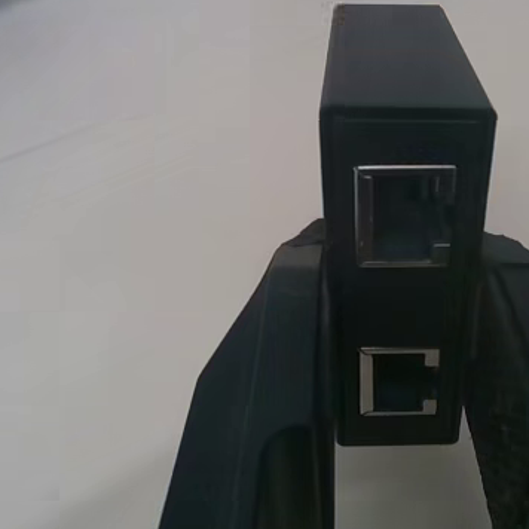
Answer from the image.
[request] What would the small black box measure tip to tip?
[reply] 7.3 centimeters
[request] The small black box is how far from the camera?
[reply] 6.8 centimeters
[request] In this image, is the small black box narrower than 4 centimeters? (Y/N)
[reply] Y
